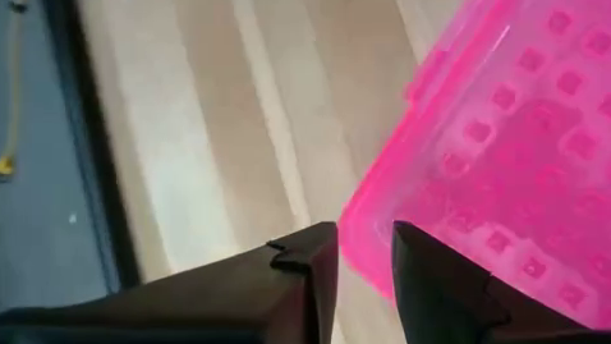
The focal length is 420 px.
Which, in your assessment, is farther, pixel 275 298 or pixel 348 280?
pixel 348 280

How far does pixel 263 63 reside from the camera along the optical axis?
246 mm

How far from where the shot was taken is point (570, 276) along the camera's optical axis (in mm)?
165

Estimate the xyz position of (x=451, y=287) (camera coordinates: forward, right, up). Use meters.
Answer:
(0.070, 0.025, -0.020)

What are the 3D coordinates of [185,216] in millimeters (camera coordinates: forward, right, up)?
(281, -81, -30)

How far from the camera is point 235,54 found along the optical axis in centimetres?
25.7

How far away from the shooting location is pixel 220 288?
61mm

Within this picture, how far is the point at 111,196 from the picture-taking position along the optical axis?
315 mm

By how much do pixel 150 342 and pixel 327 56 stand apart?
20.5 centimetres

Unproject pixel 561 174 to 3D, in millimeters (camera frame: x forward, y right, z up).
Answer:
(166, 105, -1)

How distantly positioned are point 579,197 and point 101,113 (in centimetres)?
31.9

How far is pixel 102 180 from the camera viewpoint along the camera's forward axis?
31.5 cm

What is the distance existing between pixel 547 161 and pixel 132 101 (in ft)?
0.89

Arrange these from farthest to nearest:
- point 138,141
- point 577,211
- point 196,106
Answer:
1. point 138,141
2. point 196,106
3. point 577,211

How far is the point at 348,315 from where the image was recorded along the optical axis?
221 mm

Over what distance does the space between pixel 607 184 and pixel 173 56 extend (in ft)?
0.85

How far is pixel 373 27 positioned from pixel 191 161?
0.15 meters

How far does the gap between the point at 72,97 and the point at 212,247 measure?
16.8cm

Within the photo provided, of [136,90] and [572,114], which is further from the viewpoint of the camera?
[136,90]

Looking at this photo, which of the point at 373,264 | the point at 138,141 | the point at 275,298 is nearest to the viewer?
the point at 275,298

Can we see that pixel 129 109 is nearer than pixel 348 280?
No

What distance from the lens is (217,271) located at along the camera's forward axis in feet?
0.23

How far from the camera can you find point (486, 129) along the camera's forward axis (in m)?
0.18
